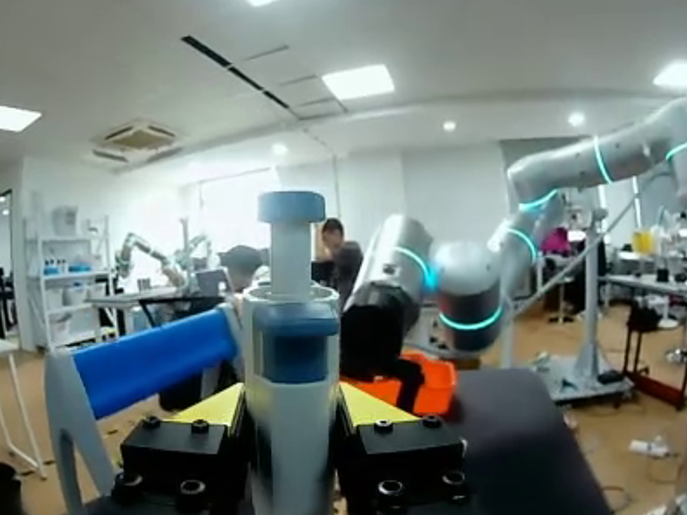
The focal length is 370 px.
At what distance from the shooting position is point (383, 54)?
276.2cm

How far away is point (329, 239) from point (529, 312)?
10.649 feet

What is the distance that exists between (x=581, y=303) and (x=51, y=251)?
22.235ft

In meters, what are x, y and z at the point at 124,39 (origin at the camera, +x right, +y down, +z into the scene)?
(-1.451, -1.522, 1.880)

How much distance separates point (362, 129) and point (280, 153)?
1344 mm

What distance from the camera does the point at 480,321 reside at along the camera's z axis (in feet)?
1.687

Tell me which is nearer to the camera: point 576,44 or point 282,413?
point 282,413

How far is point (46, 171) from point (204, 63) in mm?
3058

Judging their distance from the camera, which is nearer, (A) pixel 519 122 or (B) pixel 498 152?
(A) pixel 519 122

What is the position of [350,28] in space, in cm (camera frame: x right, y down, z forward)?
(10.4, -165.6, 232.3)

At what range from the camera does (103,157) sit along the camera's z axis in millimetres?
4040

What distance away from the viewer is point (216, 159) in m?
4.943

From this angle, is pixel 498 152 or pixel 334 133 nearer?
pixel 334 133

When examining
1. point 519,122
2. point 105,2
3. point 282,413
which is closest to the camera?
point 282,413

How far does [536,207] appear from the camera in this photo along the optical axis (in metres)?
0.711

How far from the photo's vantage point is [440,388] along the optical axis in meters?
0.672

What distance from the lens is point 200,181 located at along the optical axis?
5967 mm

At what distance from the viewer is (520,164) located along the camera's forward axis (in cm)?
74.0

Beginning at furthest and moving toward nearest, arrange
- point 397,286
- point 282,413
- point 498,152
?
point 498,152
point 397,286
point 282,413

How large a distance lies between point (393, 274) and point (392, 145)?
5066 mm

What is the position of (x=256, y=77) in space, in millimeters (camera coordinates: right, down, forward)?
(-728, -1598, 2927)

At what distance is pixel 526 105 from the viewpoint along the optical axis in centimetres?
366.3

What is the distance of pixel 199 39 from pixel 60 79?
1.269m
